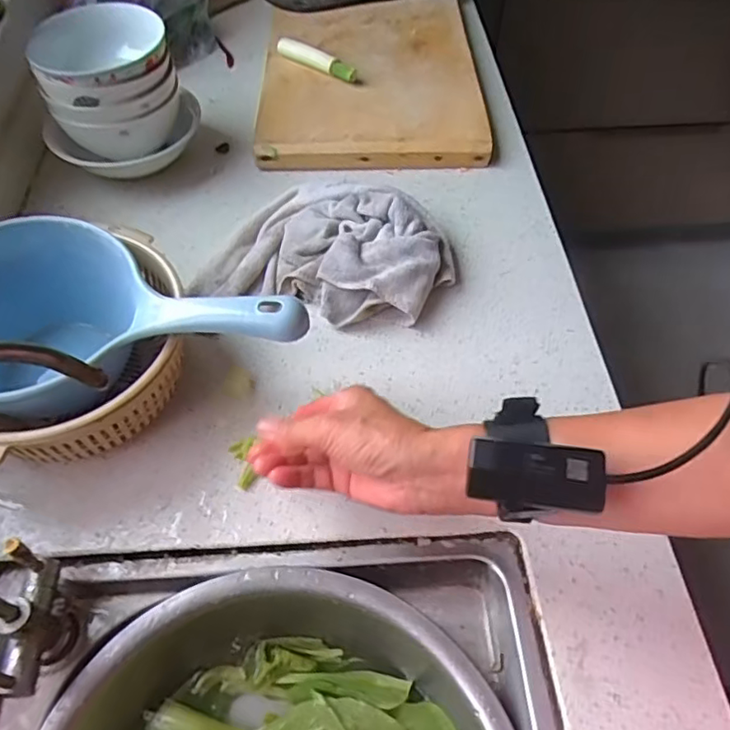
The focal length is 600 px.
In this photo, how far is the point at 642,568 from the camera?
436 mm

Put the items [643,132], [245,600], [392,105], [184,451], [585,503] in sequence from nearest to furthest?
[585,503] < [245,600] < [184,451] < [392,105] < [643,132]

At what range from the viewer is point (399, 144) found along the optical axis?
0.687 meters

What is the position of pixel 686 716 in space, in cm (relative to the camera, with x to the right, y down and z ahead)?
(20.6, 22.5, 38.2)

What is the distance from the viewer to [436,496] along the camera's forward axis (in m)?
0.360

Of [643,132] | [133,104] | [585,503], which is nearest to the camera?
[585,503]

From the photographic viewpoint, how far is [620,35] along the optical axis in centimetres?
116.6

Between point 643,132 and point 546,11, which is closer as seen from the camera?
point 546,11

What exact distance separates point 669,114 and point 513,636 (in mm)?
1309

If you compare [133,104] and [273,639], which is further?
[133,104]

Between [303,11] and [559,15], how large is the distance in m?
0.565

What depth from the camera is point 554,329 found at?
1.860 feet

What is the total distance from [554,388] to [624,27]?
0.975 metres

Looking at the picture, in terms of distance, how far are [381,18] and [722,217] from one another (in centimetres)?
124.8

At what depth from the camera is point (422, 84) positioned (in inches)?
29.13

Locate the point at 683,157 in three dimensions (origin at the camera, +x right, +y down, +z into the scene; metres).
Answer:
(0.770, -0.501, 1.440)

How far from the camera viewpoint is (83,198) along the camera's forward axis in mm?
642

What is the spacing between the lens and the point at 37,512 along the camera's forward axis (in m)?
0.459

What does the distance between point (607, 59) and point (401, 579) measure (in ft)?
3.895

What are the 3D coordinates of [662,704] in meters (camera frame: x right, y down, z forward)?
(0.193, 0.220, 0.386)

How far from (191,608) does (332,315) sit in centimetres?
27.2

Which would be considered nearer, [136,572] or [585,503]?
[585,503]

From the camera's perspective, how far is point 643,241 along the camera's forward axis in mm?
1659
